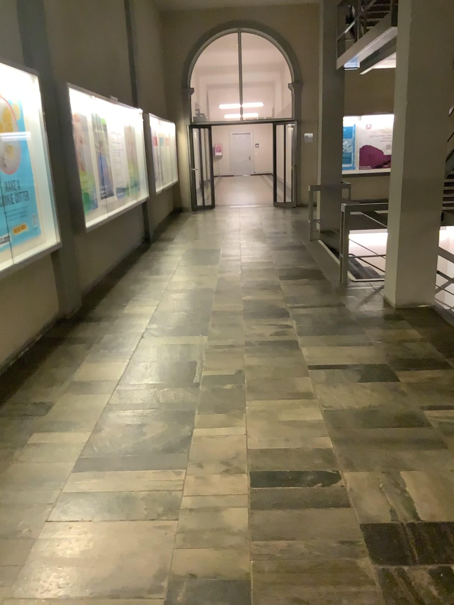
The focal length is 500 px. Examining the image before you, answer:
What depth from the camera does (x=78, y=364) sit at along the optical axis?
3.83 meters

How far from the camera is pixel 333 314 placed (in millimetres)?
4664

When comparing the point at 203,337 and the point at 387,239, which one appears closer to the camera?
the point at 203,337

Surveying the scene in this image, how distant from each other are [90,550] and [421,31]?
175 inches

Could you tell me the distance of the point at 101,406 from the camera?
10.4 feet

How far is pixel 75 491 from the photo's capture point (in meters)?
2.36

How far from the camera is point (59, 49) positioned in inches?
191

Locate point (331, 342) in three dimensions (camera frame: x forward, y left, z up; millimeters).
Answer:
(4035, -841, -375)

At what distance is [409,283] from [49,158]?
11.5 ft

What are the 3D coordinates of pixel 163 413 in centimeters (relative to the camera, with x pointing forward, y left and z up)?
(306, 38, -72)

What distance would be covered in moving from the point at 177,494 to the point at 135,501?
0.19m

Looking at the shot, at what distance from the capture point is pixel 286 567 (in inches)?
74.2

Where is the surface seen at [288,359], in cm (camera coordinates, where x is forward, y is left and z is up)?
(377, -47, -47)

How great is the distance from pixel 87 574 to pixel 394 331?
315cm

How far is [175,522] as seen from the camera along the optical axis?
7.04 feet

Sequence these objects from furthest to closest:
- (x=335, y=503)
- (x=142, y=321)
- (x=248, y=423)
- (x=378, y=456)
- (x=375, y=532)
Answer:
(x=142, y=321)
(x=248, y=423)
(x=378, y=456)
(x=335, y=503)
(x=375, y=532)

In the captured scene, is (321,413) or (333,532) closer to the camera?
(333,532)

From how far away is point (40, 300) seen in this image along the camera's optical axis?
4.36 m

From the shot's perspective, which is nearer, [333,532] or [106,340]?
[333,532]

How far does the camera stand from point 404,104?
432 cm

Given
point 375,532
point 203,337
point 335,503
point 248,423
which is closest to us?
point 375,532

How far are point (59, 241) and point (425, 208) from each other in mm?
3349

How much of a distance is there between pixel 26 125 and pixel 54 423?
2409 mm
